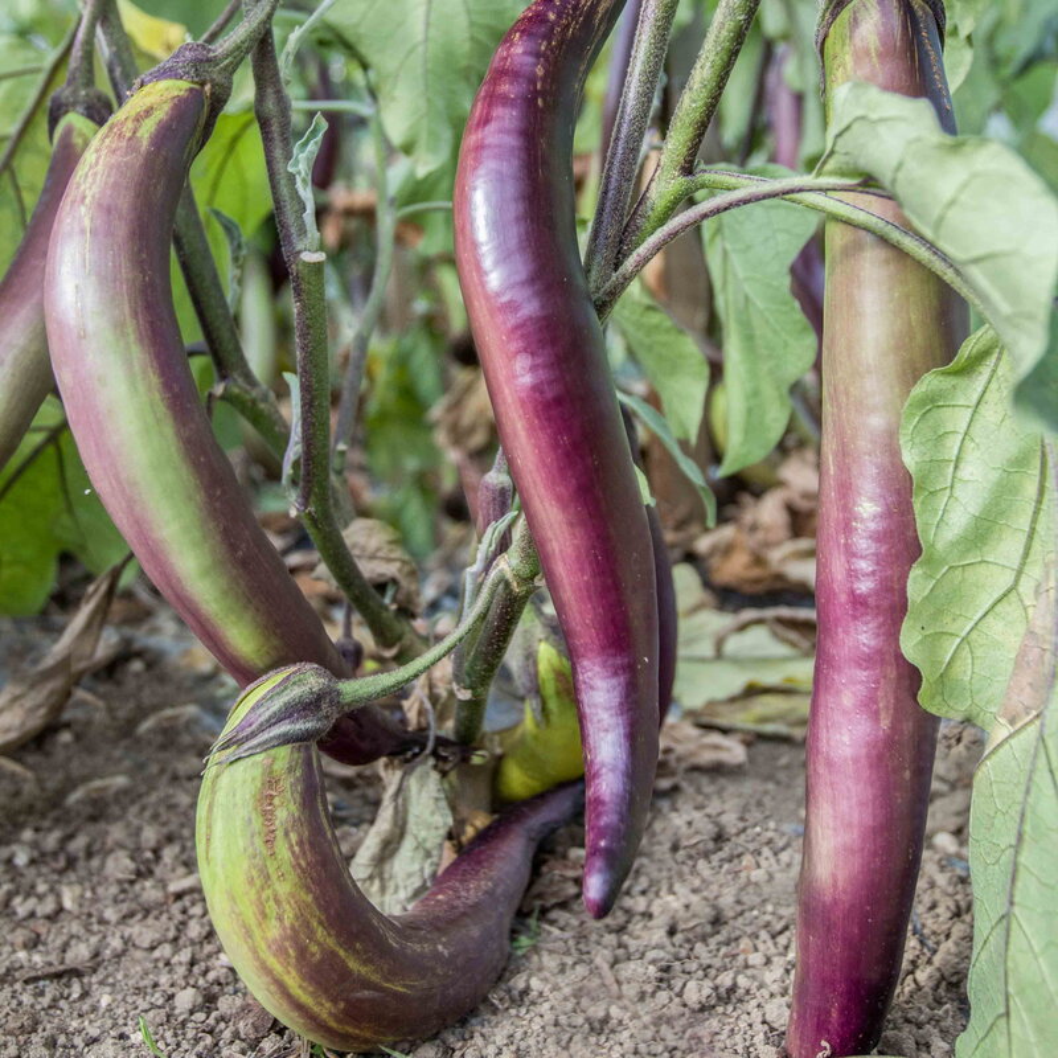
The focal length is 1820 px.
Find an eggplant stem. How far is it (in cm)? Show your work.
Position in the image: (316, 359)
Opposite edges: (258, 41), (380, 644)
Size in the image = √((380 - 258)² + (644 - 41)²) = 615 px
Actual size ≈ 23.6 cm
Depth = focal length · actual size / size in the image = 1820 · 23.6 / 615 = 69.8 cm
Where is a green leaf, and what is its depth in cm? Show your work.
Position in the image: (972, 530)
Opposite edges: (968, 717), (984, 328)
Size in the image = √((984 - 968)² + (717 - 328)²) = 389 px
Actual size ≈ 13.0 cm
Depth = focal length · actual size / size in the image = 1820 · 13.0 / 389 = 60.8 cm
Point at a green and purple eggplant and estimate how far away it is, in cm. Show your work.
Position in the image: (165, 407)
Opposite edges: (91, 143), (329, 751)
Size in the image = √((329 - 91)² + (751 - 143)²) = 653 px
Actual size ≈ 22.5 cm
Depth = focal length · actual size / size in the image = 1820 · 22.5 / 653 = 62.7 cm
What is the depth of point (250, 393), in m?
0.780
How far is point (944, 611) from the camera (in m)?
0.607
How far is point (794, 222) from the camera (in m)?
0.882
